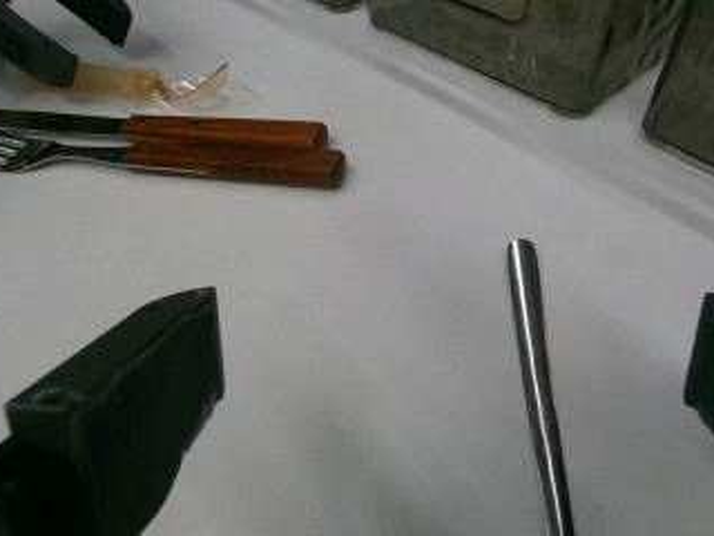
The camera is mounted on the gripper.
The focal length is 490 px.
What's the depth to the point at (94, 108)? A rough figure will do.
263 millimeters

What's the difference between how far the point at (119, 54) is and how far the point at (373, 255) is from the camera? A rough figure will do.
131 millimeters

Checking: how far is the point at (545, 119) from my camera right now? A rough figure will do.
204 millimeters

